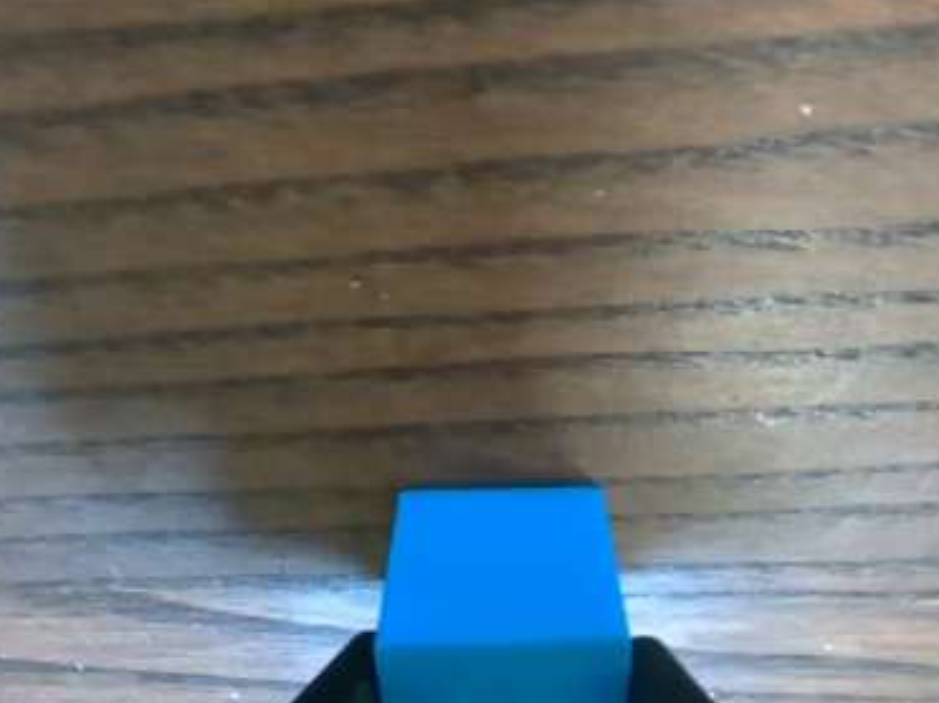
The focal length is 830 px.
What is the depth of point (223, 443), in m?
0.104
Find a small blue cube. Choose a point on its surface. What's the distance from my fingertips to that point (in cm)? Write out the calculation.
Where the fingertips would meet: pixel (510, 665), depth ≈ 9.9 cm
Small blue cube: pixel (502, 633), depth ≈ 8.4 cm
Forward = object depth - fingertip depth = 8.4 - 9.9 = -1.5 cm
Right of the fingertips ≈ -0.1 cm
Down from the fingertips ≈ -0.8 cm
Straight-line distance = √(forward² + right² + down²) = √((-1.5)² + (-0.1)² + (-0.8)²) = 1.7 cm
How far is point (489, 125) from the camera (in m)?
0.087
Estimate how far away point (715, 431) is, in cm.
10.6
